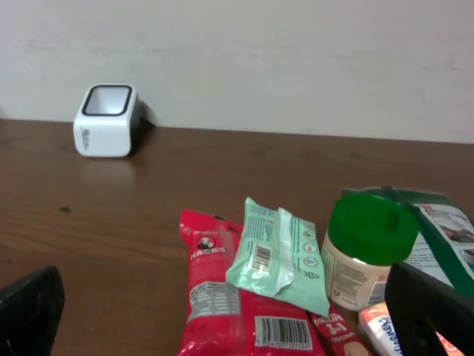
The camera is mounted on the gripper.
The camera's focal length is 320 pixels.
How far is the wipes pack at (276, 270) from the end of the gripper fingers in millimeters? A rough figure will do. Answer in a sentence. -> Distance from the claw tips to the wipes pack at (276, 270) is estimated at 167 mm.
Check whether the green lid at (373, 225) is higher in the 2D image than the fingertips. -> Yes.
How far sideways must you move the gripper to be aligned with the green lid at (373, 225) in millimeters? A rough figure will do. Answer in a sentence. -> I need to move sideways to line up with the green lid at (373, 225), and the move is 119 mm right.
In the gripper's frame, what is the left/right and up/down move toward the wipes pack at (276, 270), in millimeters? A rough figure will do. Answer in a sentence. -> The alignment correction needed for the wipes pack at (276, 270) in the tool frame is 44 mm right and 100 mm down.
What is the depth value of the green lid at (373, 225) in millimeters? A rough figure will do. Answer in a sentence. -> From the viewpoint of this photo, the green lid at (373, 225) is 249 mm away.
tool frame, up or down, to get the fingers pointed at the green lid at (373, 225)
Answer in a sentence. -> In the tool frame, the vertical direction toward the green lid at (373, 225) is down.
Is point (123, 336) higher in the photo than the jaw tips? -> No.
